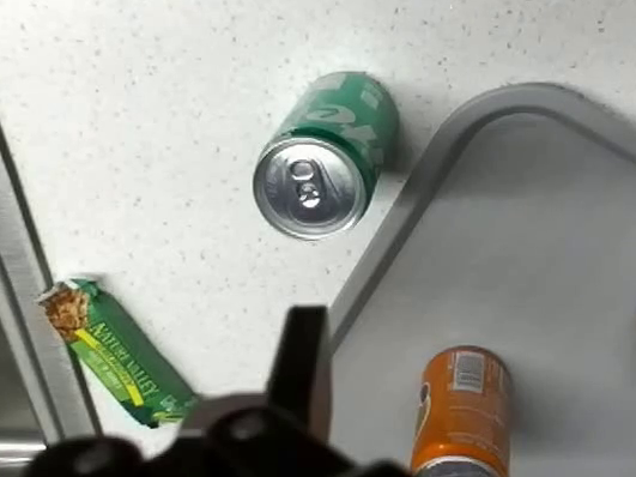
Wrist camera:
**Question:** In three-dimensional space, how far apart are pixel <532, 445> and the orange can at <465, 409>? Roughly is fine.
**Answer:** Close to 10 cm.

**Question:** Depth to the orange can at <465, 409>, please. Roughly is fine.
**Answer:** Somewhere near 52 cm.

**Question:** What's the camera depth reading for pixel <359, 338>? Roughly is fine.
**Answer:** Maybe 57 cm.

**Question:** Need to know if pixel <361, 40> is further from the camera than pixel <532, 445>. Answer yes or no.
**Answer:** No.

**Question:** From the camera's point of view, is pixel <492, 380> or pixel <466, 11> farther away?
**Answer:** Probably pixel <492, 380>.

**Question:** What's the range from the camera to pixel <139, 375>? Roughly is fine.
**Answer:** 59 cm.

